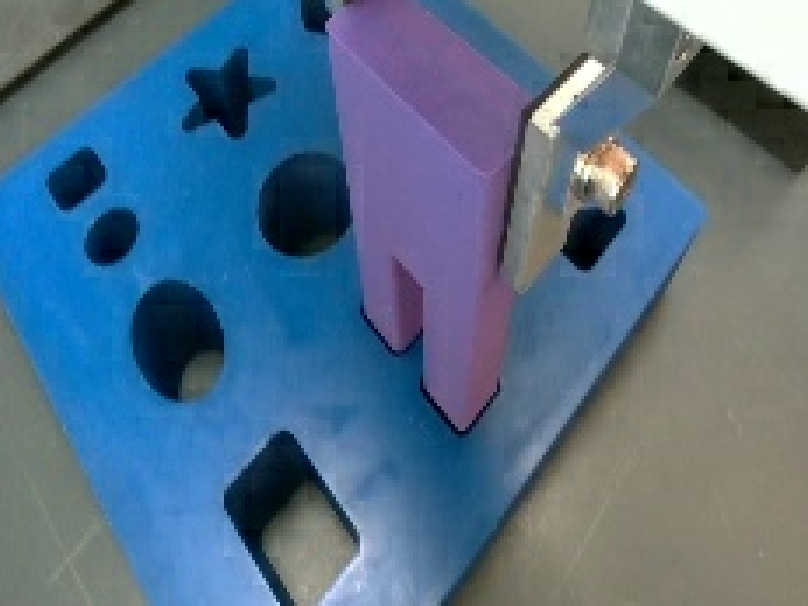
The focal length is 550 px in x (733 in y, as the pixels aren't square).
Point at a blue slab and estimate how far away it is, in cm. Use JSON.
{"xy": [421, 499], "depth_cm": 18.5}
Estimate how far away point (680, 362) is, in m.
0.255
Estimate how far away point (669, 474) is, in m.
0.235
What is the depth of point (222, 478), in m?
0.189
